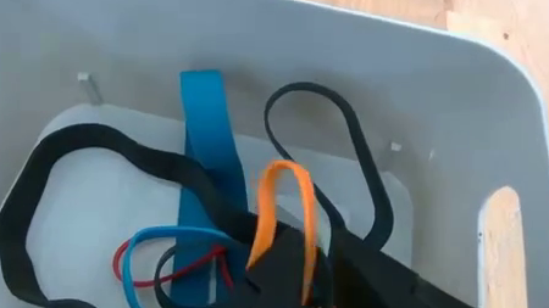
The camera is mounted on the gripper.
I want to know how far pixel column 153, row 124 is from the camera. [cm] Return JSON.
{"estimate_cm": 18.8}
For pixel column 43, row 292 and pixel column 149, row 98, whose distance to the camera is larger? Return JSON.
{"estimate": "pixel column 149, row 98"}
How far back from the lens is pixel column 545, row 182 (cm)? Return JSON.
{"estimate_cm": 10.5}
